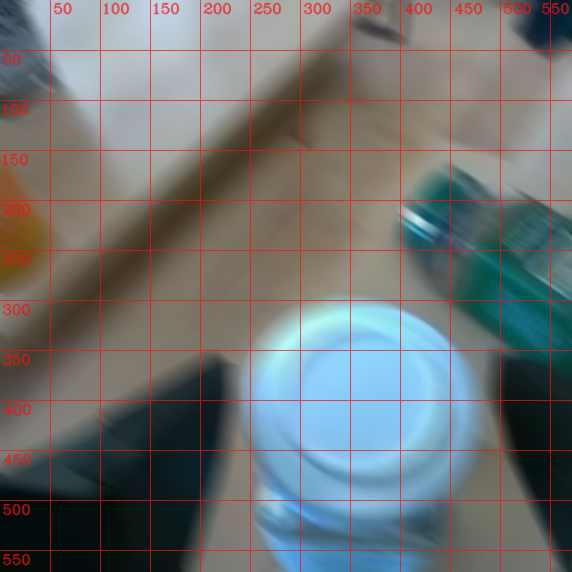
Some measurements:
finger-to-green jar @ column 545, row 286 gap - 113 mm
